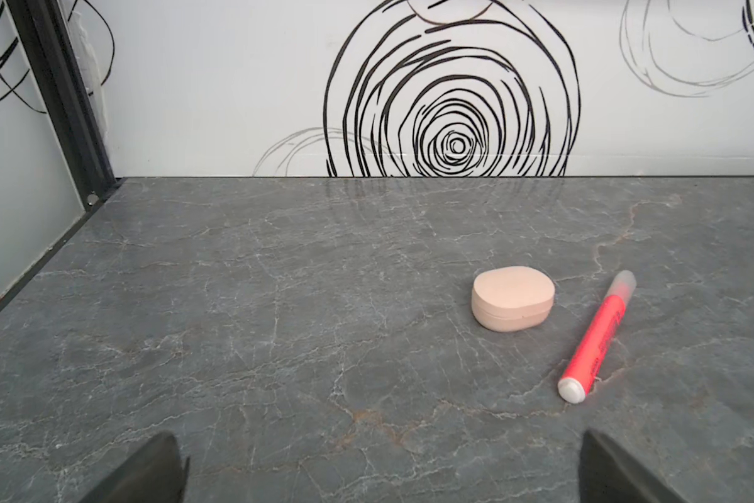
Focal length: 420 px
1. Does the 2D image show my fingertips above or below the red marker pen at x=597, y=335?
Below.
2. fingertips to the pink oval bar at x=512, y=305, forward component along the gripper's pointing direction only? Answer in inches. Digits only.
6.5
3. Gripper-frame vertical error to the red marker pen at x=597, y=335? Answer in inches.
down by 4.3
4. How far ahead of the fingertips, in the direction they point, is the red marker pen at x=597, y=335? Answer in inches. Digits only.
6.0
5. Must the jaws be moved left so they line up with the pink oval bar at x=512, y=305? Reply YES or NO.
NO.
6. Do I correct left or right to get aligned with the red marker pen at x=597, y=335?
right
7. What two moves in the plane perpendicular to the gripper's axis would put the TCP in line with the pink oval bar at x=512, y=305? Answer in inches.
right by 3.5, down by 3.8
